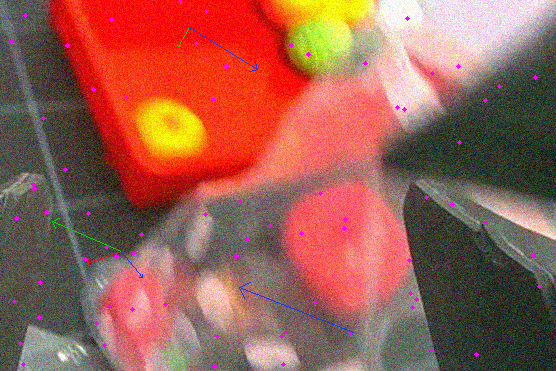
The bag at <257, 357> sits 0.333 metres from the camera.
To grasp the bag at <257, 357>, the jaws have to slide right.
